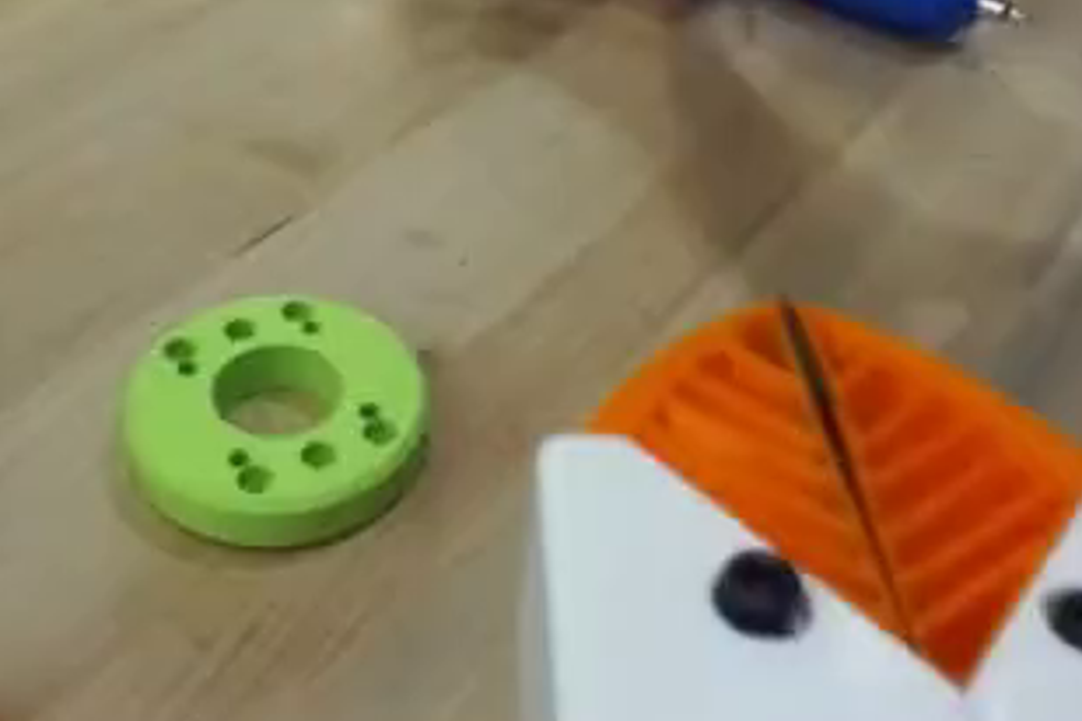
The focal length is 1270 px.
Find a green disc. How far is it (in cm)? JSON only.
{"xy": [271, 404], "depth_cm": 39.5}
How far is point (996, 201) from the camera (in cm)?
49.5
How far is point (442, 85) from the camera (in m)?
0.542
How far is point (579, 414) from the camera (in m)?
0.402
